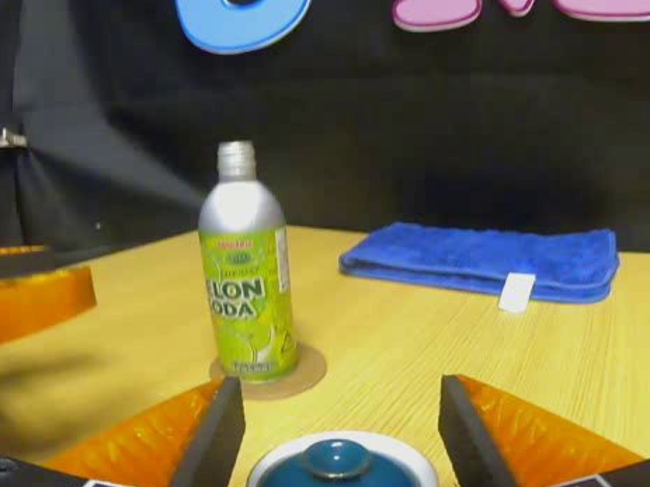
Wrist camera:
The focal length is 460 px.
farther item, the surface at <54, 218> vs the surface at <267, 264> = the surface at <54, 218>
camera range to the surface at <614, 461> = 79 mm
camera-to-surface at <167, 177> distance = 908 mm
